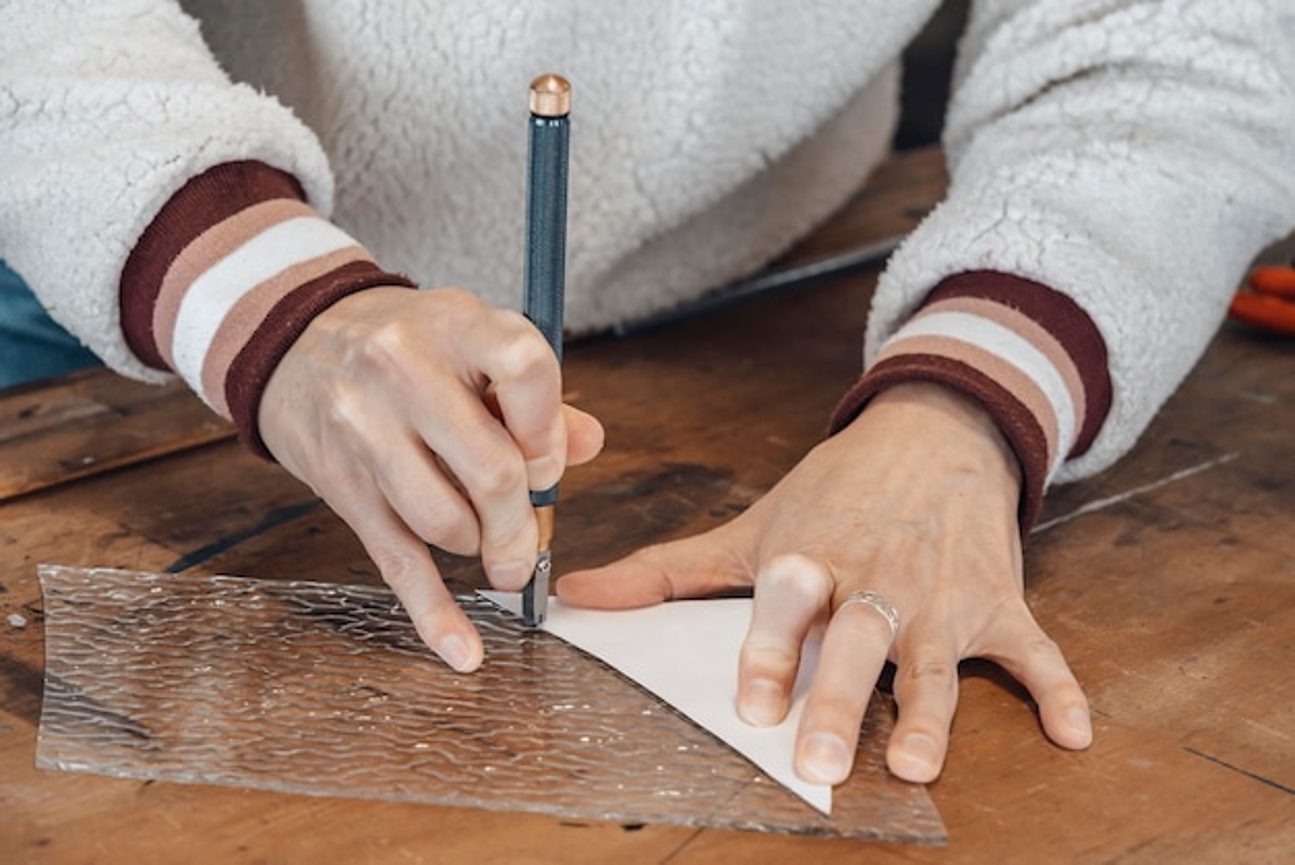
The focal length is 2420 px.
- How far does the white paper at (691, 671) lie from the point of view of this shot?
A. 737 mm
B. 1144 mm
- A
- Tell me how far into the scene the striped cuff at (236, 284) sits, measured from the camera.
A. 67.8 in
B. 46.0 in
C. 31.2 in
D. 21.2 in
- C
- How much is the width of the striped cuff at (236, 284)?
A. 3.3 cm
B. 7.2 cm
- B
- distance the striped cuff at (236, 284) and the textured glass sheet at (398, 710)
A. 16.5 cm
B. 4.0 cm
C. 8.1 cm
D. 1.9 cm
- A
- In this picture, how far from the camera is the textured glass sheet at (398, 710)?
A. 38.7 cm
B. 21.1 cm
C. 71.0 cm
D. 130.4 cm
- C
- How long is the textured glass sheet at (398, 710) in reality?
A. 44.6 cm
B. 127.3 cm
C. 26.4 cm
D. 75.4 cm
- C
